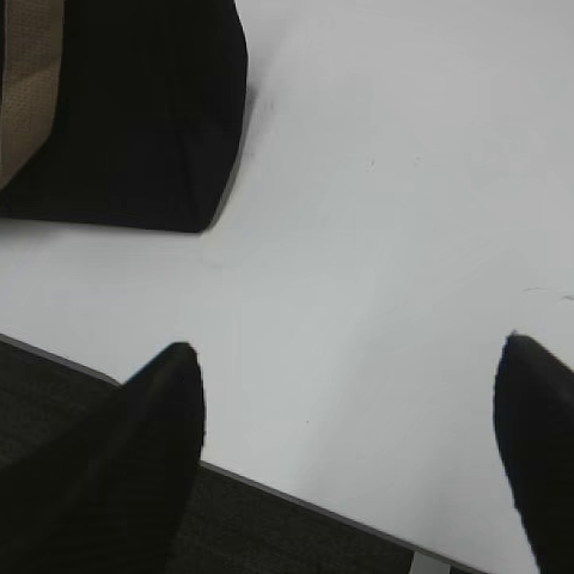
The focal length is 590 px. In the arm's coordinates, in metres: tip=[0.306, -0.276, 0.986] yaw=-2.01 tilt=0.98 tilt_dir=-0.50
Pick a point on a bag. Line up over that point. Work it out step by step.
Bag: at (128, 133)
Spot straight below the gripper: (315, 531)
Gap right in the image ≈ -0.106 m
Gap up in the image ≈ 0.188 m
Image right, in the arm's axes = (cos(yaw), sin(yaw)) = (cos(-2.01), sin(-2.01)) = (-0.425, -0.905)
Image up, in the arm's axes = (-sin(yaw), cos(yaw)) = (0.905, -0.425)
Move = gap right · image right + gap up · image up = -0.106 · (-0.425, -0.905) + 0.188 · (0.905, -0.425) = (0.215, 0.016) m
New position = tip + move = (0.306, -0.276) + (0.215, 0.016) = (0.521, -0.260) m
Length of the move = √(0.215² + 0.016²) = 0.216 m
Lined up to begin with (within 0.02 m)? 0.216 ≥ 0.02, so no
